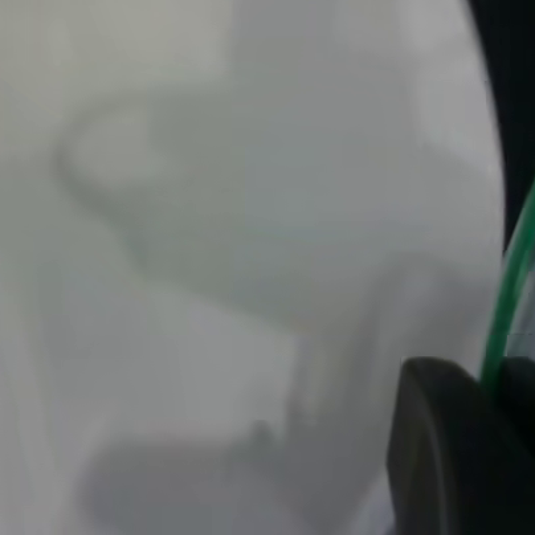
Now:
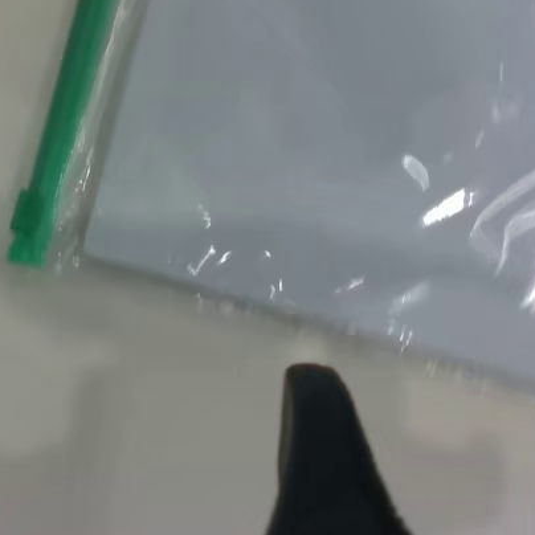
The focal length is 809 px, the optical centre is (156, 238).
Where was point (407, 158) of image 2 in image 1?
out of view
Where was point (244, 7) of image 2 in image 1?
out of view
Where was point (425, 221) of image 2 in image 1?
out of view
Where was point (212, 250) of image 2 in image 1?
out of view
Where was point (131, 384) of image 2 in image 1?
out of view
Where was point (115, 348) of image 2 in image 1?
out of view
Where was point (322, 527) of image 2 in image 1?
on the gripper
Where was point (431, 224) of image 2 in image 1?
out of view
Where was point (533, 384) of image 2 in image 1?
out of view
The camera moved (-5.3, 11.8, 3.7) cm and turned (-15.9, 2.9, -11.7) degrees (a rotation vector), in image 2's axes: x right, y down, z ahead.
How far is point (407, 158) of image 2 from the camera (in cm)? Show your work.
Match in image 1: out of view, so can't triangulate
Depth: about 23.4 cm
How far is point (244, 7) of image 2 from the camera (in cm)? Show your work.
Match in image 1: out of view, so can't triangulate
Depth: about 23.3 cm
